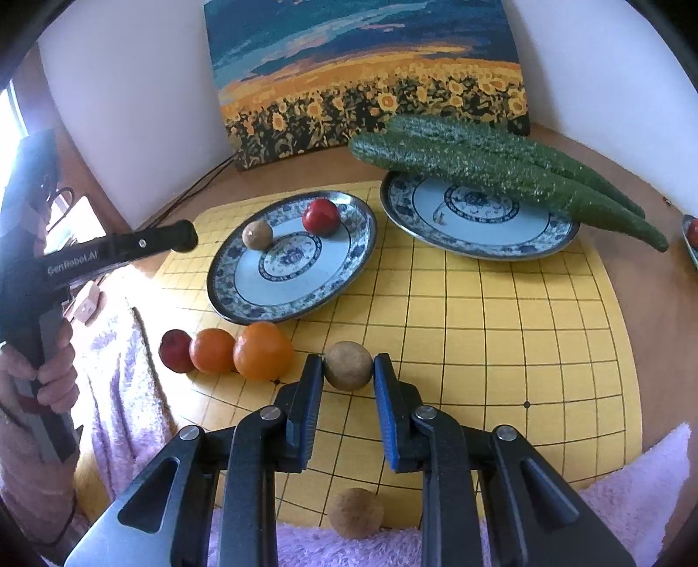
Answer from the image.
> what's the camera-frame offset from the yellow board seen at (x=502, y=327) to the brown ball seen at (x=348, y=364) (left/right, up/down, forward/back)?
Left 8.9 cm, down 1.0 cm, back 2.8 cm.
> Going by the photo, to move the dark red fruit seen at (x=175, y=350) to where the brown ball seen at (x=348, y=364) is, would you go right or left?
Right.
> Does the larger orange seen at (x=262, y=350) appear to the left or to the right of the yellow board seen at (x=502, y=327) in the frame?
Left.
> Is the brown ball seen at (x=348, y=364) narrower than a width of 3.8 cm? Return a boolean.
True
